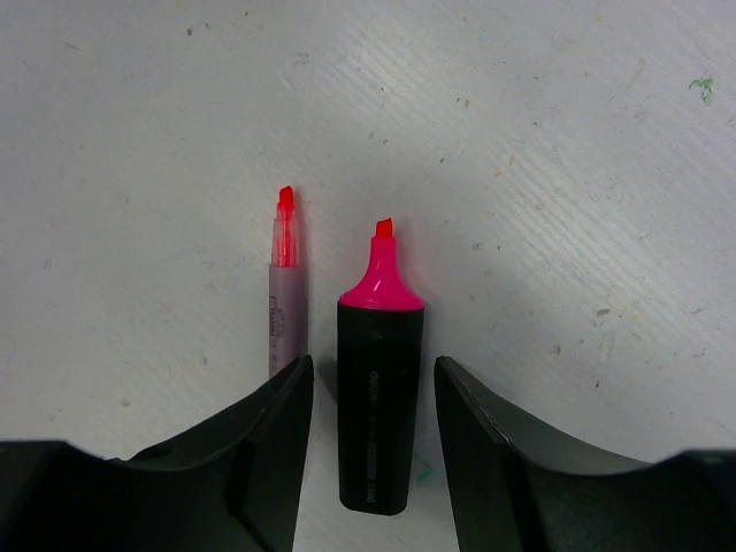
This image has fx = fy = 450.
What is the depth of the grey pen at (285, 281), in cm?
15.4
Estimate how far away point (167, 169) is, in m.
0.157
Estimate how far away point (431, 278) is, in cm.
14.8
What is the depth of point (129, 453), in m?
0.179
